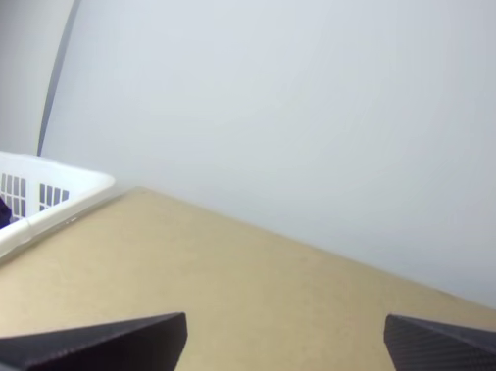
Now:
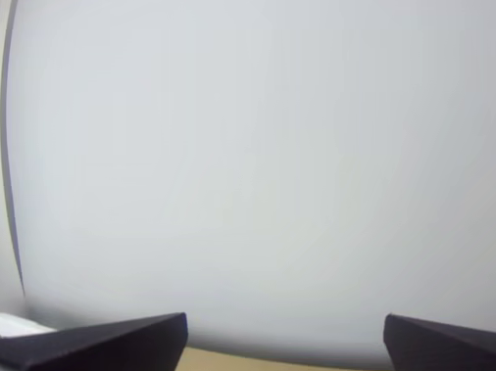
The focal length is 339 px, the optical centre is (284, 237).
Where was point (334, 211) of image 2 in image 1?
[360, 113]
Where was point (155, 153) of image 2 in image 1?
[215, 37]
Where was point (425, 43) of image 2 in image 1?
[451, 2]
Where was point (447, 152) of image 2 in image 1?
[460, 86]
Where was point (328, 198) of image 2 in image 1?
[357, 100]
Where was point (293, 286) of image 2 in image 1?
[311, 176]
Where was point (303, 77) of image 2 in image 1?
[353, 4]
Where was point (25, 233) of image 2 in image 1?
[59, 100]
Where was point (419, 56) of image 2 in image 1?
[445, 10]
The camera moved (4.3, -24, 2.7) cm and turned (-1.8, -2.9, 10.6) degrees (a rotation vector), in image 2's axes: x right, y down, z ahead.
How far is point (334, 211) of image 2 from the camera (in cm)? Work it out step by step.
In image 1: (360, 113)
Lens distortion: too large to triangulate
Depth ≈ 56.1 cm
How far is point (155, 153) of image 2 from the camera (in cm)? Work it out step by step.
In image 1: (215, 37)
Lens distortion: too large to triangulate
Depth ≈ 54.4 cm
